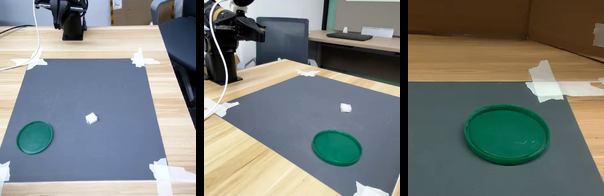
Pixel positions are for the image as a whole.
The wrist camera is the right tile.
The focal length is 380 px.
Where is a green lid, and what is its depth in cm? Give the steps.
Location: (508, 133)
Endpoints: (464, 134), (550, 134)
Apparent span = 550 - 464 = 86 px
Actual span ≈ 8.7 cm
Depth = focal length · actual span / apparent span = 380 · 8.7 / 86 = 38.4 cm
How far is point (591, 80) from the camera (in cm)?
48.1
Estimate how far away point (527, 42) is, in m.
0.557
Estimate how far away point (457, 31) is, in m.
0.563
